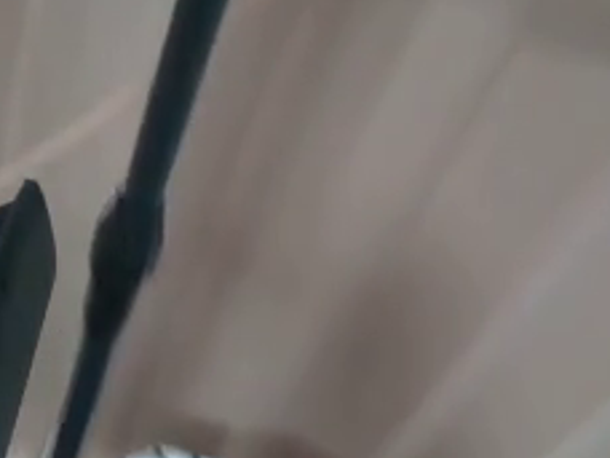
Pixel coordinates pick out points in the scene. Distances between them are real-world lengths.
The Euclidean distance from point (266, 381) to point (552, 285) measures 0.349 m.
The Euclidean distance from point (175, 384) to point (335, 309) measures 0.232 m.
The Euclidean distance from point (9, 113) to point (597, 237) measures 0.543 m.
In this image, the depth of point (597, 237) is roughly 0.835 m.
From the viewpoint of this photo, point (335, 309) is 0.922 m away.
